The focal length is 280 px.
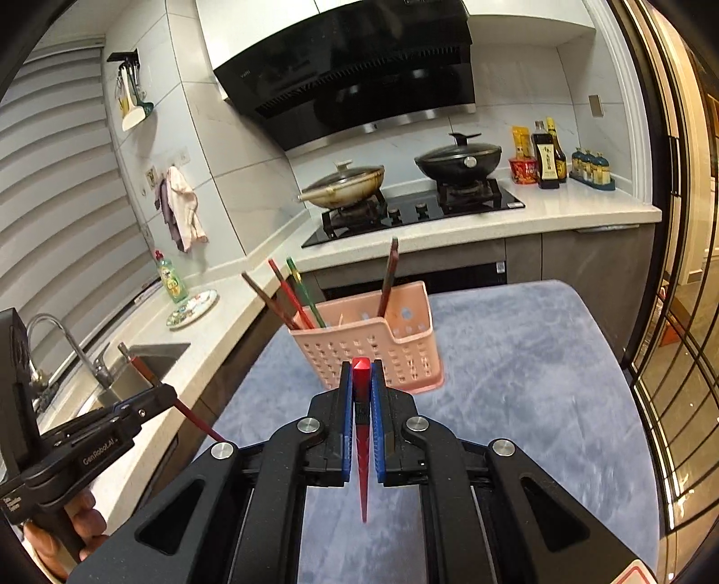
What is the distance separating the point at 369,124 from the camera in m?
1.018

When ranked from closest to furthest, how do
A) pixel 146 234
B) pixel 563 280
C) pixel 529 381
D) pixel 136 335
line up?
pixel 529 381
pixel 563 280
pixel 136 335
pixel 146 234

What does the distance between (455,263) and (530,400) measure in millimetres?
527

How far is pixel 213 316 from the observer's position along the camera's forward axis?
694 millimetres

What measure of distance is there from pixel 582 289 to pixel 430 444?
0.968m

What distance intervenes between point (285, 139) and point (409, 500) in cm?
133.1

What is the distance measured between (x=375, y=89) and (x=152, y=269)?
121.0 cm

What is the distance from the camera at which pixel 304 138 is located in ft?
3.543

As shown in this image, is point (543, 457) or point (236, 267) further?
point (236, 267)

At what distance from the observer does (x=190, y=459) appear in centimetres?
42.8

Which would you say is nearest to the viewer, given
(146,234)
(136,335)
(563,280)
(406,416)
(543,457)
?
(406,416)

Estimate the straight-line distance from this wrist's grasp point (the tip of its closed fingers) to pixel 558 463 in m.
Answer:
0.282

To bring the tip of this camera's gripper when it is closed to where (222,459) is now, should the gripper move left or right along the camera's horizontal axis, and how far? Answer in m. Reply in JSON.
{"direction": "left", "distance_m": 0.039}

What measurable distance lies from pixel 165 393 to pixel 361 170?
932 mm

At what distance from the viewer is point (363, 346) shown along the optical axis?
1.152ft

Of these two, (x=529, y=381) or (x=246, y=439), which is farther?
(x=246, y=439)

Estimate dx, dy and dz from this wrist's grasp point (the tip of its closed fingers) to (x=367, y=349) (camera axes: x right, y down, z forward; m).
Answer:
(0.007, 0.025, 0.225)

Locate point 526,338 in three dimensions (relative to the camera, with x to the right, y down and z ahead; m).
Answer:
(0.269, 0.059, 0.396)

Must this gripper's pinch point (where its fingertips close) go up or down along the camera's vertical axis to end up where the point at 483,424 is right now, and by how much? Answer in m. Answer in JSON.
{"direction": "down", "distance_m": 0.120}

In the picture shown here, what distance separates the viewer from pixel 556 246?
664 millimetres

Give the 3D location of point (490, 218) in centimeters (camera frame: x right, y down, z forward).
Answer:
(36.9, -23.7, 70.8)

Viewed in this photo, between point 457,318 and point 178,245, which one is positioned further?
point 178,245

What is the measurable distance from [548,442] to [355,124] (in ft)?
4.047

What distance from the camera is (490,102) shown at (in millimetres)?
899

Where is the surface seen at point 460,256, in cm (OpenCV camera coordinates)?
(28.3, -12.9, 75.5)

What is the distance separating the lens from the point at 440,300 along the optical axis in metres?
0.565

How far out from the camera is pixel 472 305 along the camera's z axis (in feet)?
1.689
